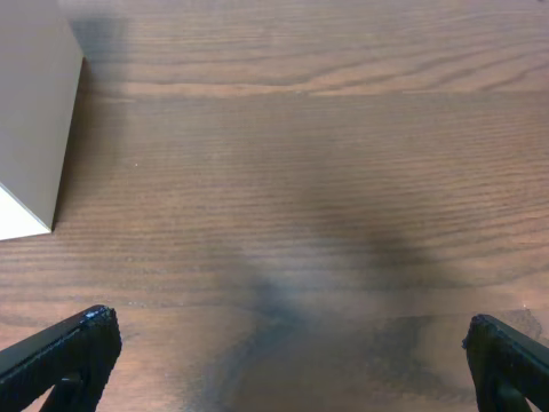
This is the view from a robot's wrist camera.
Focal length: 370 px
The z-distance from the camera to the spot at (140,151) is 0.27 m.
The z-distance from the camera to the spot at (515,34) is 0.34 m.
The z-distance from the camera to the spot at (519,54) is 0.33 m.
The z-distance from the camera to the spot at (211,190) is 0.25 m.
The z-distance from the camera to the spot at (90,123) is 0.28 m.
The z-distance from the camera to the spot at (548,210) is 0.23 m.
